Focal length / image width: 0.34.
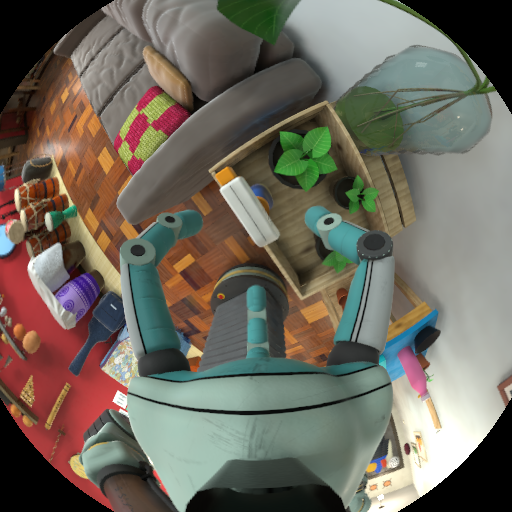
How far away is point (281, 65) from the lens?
283mm

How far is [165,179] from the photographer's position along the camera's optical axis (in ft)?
1.50

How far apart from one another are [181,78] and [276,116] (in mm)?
333

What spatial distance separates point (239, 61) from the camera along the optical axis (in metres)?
0.24

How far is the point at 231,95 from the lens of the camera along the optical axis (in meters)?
0.34

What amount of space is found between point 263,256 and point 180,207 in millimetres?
683

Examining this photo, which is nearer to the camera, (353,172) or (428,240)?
(353,172)

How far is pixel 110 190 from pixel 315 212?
5.442ft

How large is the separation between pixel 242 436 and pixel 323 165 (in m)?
0.25

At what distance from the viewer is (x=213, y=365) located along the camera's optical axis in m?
0.67

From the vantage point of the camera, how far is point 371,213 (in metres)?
0.30

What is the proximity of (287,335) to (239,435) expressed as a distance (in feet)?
5.97

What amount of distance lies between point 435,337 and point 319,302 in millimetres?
1089

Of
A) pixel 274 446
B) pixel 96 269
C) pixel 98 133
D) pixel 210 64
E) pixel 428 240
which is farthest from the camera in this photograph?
pixel 96 269

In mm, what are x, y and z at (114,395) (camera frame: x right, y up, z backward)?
(-1547, -1525, -1031)

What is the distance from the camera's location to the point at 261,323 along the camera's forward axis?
0.14 metres

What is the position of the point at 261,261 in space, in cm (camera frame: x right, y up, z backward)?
(4.0, -4.0, -126.9)

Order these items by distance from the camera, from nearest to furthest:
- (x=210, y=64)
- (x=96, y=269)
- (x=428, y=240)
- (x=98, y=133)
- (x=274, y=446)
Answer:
(x=274, y=446)
(x=210, y=64)
(x=428, y=240)
(x=98, y=133)
(x=96, y=269)

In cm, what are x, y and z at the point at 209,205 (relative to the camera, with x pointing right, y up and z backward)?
(-30.7, 33.4, -110.5)

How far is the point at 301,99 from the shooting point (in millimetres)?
374

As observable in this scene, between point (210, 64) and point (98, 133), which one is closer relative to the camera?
point (210, 64)

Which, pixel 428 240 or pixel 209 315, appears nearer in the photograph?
pixel 428 240

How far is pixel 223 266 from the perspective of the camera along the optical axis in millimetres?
1306
